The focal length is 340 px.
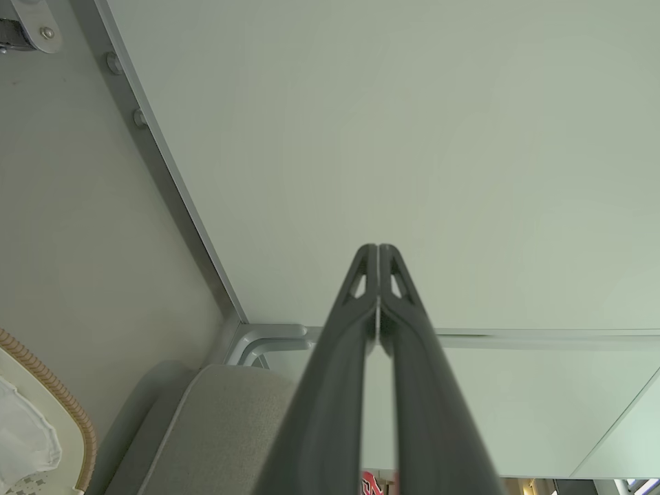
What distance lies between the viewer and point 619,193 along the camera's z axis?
0.514 meters

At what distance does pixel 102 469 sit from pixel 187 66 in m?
0.667

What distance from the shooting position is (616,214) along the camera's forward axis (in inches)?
21.19

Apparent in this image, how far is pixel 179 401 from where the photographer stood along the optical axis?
26.09 inches

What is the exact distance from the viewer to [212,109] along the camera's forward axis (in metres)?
0.569

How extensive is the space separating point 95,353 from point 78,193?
0.258 metres

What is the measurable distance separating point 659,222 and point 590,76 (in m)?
0.323

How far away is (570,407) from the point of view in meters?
0.923

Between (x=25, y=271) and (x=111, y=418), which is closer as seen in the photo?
(x=25, y=271)

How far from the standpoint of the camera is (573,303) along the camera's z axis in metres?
0.687

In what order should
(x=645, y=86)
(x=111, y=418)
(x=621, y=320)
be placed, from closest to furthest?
(x=645, y=86), (x=111, y=418), (x=621, y=320)

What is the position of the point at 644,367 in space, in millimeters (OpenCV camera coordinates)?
(809, 315, 765)

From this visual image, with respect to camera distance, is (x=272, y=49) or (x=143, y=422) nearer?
(x=272, y=49)

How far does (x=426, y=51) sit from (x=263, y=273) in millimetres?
559

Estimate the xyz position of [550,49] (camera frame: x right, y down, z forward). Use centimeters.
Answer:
(30.4, -27.3, 41.5)

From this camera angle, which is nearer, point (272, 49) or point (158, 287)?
point (272, 49)

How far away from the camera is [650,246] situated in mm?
563

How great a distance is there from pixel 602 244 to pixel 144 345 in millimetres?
902

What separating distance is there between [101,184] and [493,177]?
664 mm

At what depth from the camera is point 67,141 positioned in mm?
532

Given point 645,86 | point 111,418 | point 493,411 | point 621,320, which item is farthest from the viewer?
point 493,411

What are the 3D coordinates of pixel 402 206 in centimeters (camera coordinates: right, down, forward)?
(13.8, -7.8, 62.0)

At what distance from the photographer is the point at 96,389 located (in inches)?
22.75
